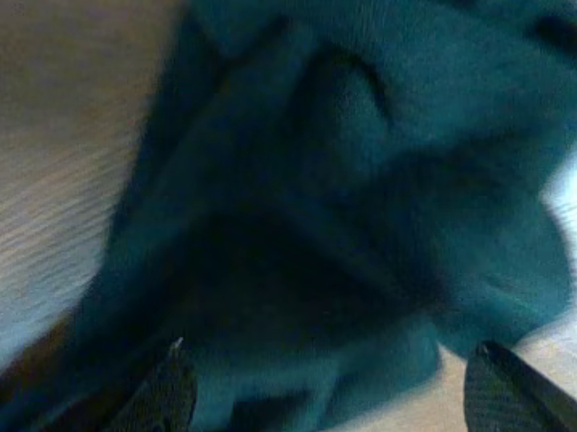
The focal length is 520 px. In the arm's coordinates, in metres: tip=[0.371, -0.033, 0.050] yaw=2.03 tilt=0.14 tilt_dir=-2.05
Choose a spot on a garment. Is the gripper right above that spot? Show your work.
Garment: pixel (335, 241)
Spot straight below the gripper: (345, 238)
Gap right in the picture ≈ -0.003 m
Gap up in the picture ≈ -0.001 m
Picture right, in the arm's axes = (cos(yaw), sin(yaw)) = (cos(2.03), sin(2.03)) = (-0.443, 0.896)
Picture up, in the arm's axes = (-sin(yaw), cos(yaw)) = (-0.896, -0.443)
Move = gap right × picture right + gap up × picture up = -0.003 × (-0.443, 0.896) + (-0.001) × (-0.896, -0.443) = (0.002, -0.002) m
New position = tip + move = (0.371, -0.033) + (0.002, -0.002) = (0.373, -0.035) m
Distance to move = √(0.002² + (-0.002)²) = 0.003 m
Lined up (within 0.02 m)? 0.003 < 0.02, so yes
